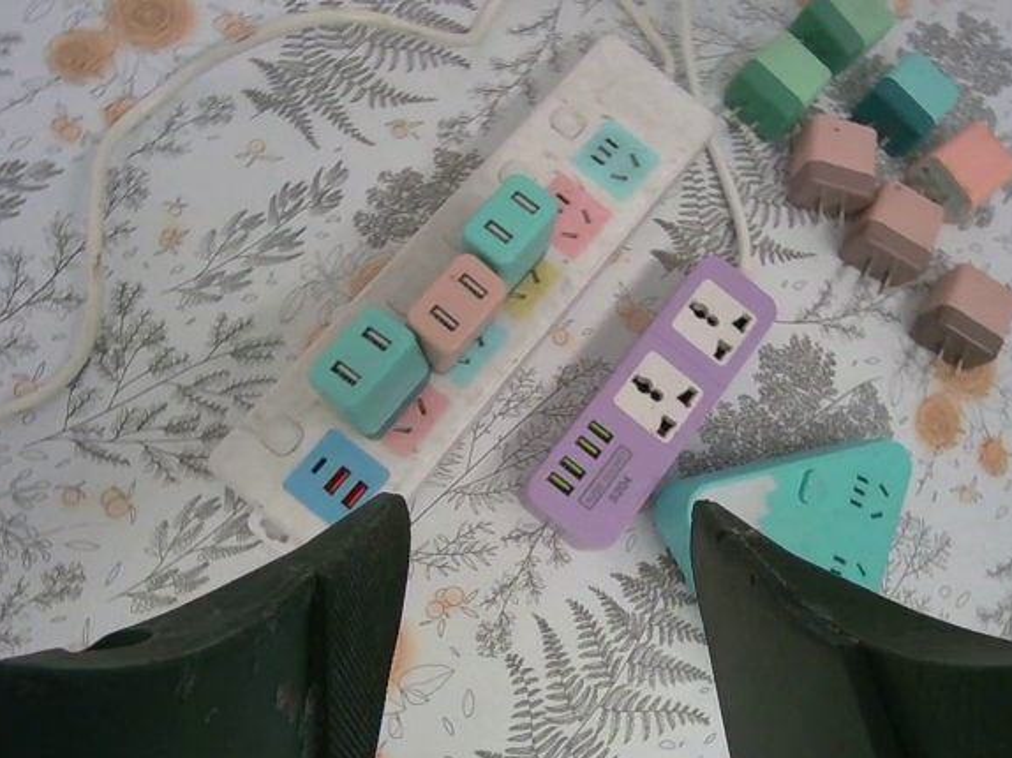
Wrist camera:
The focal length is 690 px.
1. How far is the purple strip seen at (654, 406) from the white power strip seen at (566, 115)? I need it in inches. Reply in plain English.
Straight-line distance, the purple strip seen at (654, 406) to the white power strip seen at (566, 115): 6.1 inches.
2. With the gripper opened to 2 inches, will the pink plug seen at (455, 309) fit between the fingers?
yes
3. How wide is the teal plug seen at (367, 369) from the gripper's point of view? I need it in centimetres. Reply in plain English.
The width of the teal plug seen at (367, 369) is 4.2 centimetres.
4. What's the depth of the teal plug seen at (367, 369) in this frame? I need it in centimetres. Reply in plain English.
In camera coordinates, the teal plug seen at (367, 369) has a depth of 26.5 centimetres.
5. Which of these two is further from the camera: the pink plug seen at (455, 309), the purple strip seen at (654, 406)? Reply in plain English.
Between the pink plug seen at (455, 309) and the purple strip seen at (654, 406), the one lying at greater depth is the purple strip.
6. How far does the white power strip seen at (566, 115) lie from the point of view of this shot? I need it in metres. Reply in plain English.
Measured from the camera, the white power strip seen at (566, 115) is 0.351 metres away.
